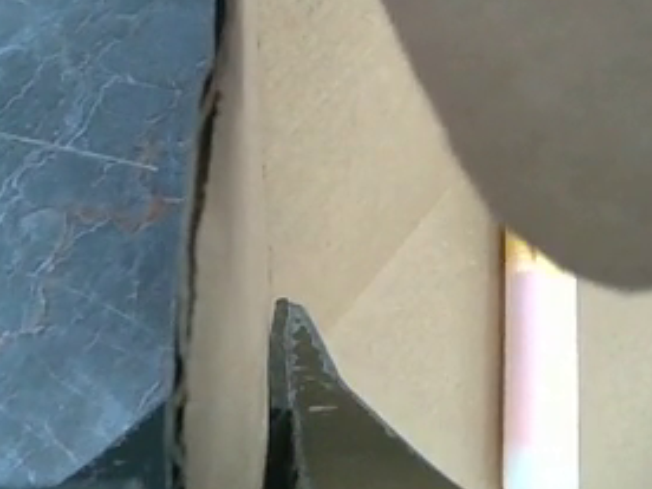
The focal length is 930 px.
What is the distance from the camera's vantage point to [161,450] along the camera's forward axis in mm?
88

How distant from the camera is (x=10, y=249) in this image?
0.896 ft

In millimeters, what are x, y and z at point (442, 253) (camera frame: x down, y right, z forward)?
(3, 37, 299)

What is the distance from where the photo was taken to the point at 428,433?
0.951 ft

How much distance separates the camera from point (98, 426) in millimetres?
271

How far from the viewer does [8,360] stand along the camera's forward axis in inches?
10.52

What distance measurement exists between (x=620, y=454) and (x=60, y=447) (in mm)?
178

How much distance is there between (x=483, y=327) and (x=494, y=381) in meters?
0.02

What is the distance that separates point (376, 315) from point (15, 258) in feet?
0.36

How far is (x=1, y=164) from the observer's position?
277 millimetres

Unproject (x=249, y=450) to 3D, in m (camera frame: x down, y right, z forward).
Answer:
(0.020, -0.007, 0.089)

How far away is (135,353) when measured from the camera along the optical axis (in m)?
0.28

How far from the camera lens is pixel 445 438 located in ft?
0.95

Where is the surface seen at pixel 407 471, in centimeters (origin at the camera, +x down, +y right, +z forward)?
(2.0, 0.7, 8.5)

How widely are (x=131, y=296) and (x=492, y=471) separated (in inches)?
4.89

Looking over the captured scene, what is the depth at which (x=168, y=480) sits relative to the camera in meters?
0.08
